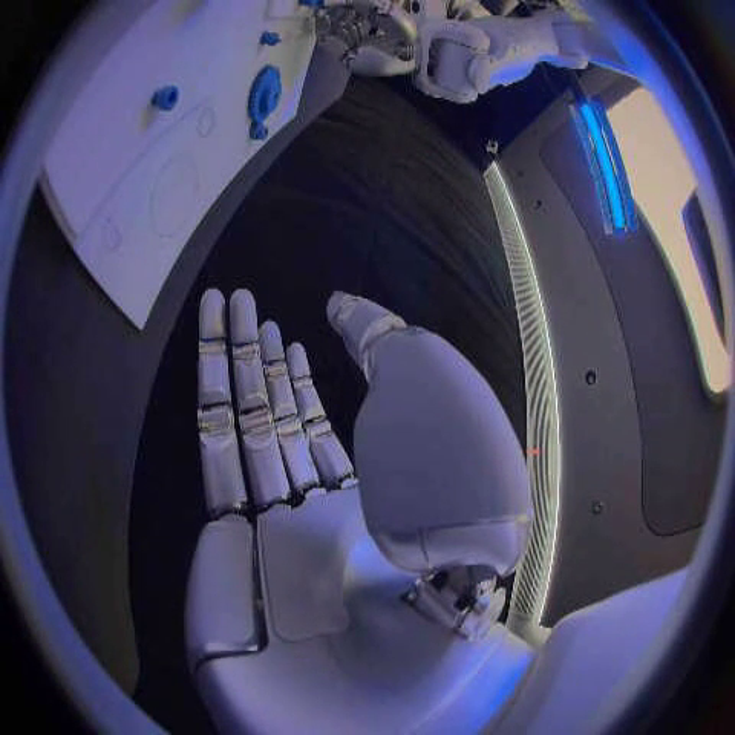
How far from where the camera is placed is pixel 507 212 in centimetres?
163.1

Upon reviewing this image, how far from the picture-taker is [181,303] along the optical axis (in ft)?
0.643

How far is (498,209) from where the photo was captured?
1.729 m

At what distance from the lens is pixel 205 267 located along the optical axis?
21.9 centimetres
